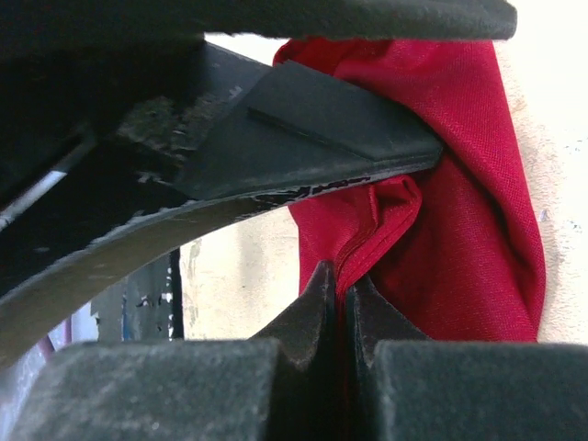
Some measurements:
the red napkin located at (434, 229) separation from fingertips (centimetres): 4.2
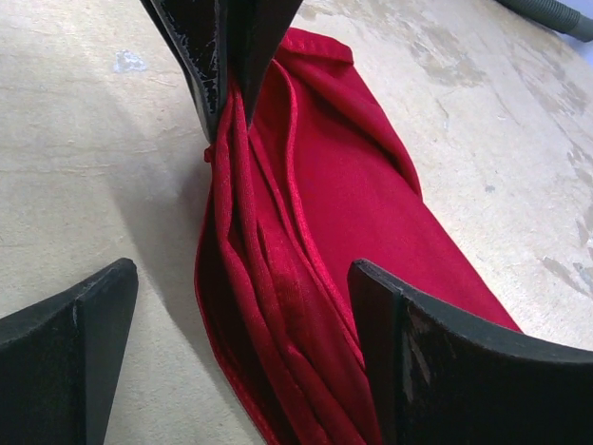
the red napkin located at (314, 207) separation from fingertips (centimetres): 5.4
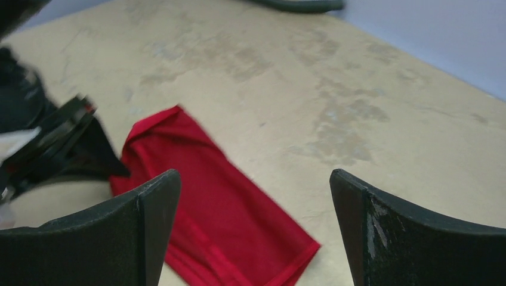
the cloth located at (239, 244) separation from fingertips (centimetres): 15.7
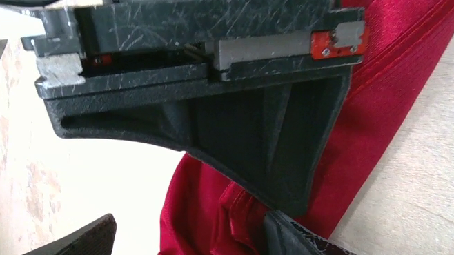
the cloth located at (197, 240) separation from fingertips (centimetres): 3.6
